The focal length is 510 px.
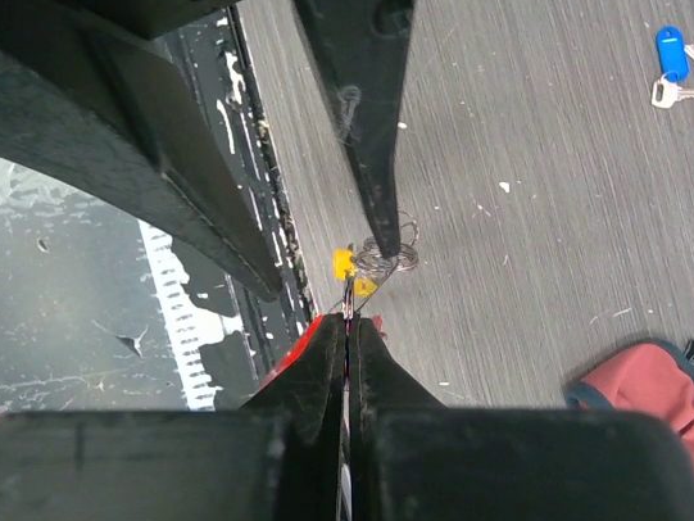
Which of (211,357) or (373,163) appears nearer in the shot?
(373,163)

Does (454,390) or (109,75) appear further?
(454,390)

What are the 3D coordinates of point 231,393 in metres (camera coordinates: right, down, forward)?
(-0.105, 0.122, 0.462)

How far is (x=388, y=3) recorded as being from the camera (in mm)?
81

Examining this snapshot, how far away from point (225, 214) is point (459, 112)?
0.37 metres

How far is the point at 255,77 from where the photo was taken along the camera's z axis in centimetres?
45.1

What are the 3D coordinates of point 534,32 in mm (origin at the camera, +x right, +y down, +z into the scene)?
(164, -199, 435)

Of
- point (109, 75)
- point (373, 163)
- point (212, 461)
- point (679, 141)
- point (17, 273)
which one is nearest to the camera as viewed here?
point (212, 461)

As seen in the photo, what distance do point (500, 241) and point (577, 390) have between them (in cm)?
14.2

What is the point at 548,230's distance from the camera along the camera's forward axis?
0.44 m

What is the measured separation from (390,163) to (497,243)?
351 mm

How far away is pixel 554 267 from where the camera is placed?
0.44 metres

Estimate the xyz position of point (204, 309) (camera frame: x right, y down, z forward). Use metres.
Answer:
(-0.130, 0.045, 0.461)

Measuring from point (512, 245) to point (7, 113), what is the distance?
1.380 feet

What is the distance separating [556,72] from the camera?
436 millimetres

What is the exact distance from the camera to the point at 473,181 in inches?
17.49

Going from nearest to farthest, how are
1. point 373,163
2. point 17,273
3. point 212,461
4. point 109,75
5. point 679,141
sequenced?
point 212,461 < point 109,75 < point 373,163 < point 679,141 < point 17,273

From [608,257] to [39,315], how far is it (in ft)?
1.71

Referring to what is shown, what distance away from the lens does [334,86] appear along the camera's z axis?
0.09 meters

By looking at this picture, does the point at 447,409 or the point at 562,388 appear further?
the point at 562,388

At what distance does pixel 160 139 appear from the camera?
0.10m

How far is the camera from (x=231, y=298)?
45.9cm

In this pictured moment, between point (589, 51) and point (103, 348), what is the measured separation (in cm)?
51.2
